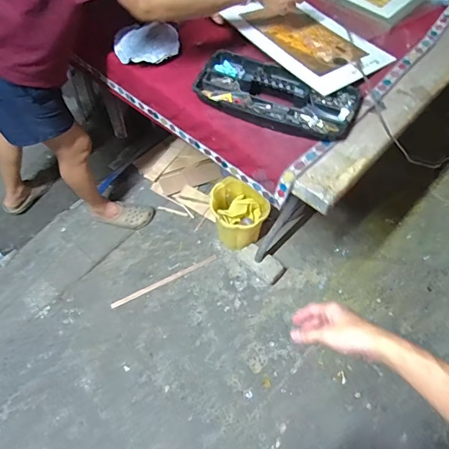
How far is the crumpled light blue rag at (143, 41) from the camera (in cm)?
101.8
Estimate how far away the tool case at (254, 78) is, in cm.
91.2
